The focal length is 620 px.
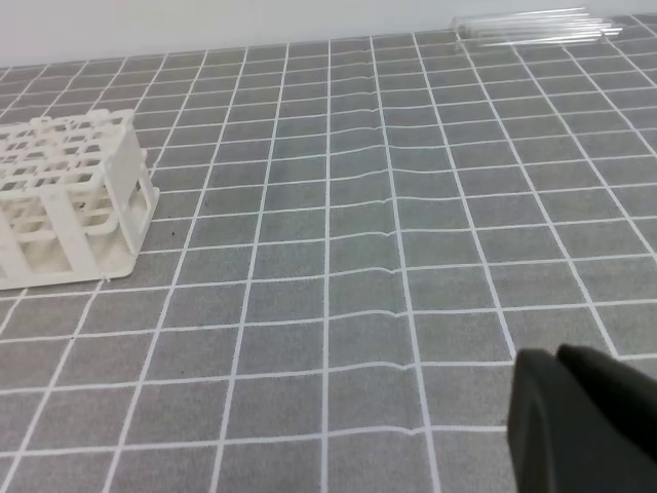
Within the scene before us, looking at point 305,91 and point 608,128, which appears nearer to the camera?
point 608,128

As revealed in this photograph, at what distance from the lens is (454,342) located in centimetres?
31.9

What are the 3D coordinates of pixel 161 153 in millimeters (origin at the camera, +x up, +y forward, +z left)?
(93, 528, 131)

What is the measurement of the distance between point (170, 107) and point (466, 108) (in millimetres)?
278

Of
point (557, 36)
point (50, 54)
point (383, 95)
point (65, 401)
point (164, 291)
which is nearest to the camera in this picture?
point (65, 401)

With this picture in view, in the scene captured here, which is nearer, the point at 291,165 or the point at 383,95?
the point at 291,165

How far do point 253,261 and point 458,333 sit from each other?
0.449 ft

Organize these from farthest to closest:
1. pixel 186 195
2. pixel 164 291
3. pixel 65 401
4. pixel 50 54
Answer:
1. pixel 50 54
2. pixel 186 195
3. pixel 164 291
4. pixel 65 401

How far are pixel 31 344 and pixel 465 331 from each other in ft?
0.780

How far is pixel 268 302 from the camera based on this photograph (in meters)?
0.358

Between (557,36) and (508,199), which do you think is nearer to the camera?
(508,199)

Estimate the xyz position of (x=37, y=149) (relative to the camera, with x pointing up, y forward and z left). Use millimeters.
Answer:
(73, 401, 178)

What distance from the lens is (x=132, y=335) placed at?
347 mm

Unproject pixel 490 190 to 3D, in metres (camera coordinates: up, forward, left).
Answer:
(0.050, 0.430, -0.119)

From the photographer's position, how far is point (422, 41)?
26.79 inches

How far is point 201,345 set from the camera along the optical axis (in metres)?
0.335

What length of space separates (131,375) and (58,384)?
3.8 cm

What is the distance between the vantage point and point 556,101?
1.743 ft

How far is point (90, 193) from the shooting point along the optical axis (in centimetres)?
37.8

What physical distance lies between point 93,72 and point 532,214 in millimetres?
529

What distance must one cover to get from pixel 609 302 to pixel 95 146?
0.320m

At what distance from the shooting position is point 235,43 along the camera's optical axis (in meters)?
0.730

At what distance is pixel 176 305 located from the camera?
36.5 centimetres
